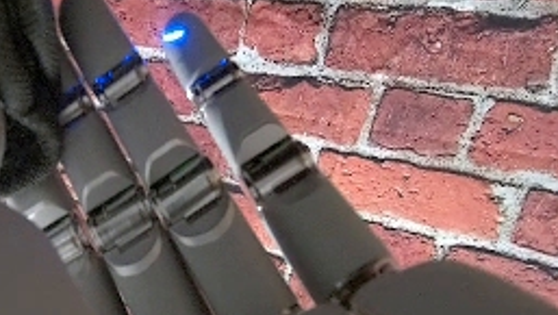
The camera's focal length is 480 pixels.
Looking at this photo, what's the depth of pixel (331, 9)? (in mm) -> I'd say 562 mm.
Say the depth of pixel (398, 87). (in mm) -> The camera is 561 mm from pixel (398, 87).
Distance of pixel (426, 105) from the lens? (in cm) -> The camera is 55.9 cm from pixel (426, 105).
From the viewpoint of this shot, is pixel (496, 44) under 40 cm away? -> No.
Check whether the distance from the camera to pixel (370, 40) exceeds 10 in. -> Yes.
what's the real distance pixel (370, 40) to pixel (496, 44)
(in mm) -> It comes to 105 mm.
